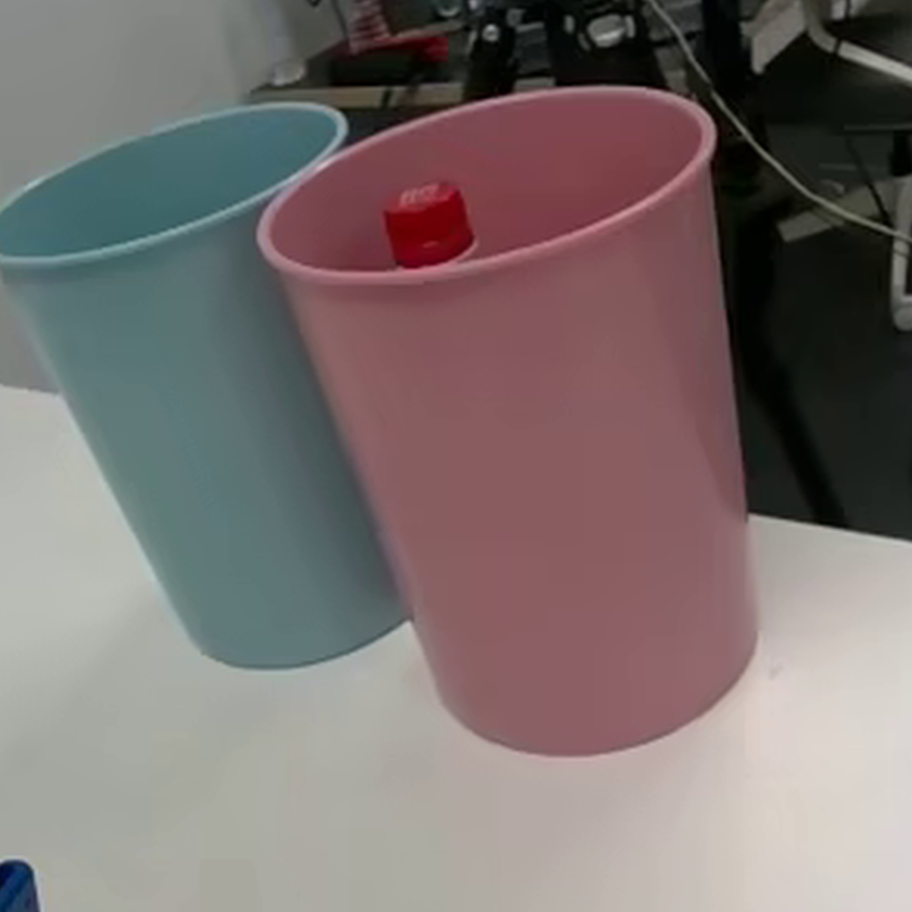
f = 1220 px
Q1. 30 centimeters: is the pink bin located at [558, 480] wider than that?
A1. nope

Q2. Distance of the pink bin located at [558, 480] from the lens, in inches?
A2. About 16.3 inches from the camera.

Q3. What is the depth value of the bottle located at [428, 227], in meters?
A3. I'd say 0.442 meters.

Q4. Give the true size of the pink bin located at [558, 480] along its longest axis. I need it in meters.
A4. 0.265 meters end to end.

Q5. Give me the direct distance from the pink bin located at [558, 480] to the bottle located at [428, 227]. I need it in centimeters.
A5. roughly 10.7 centimeters

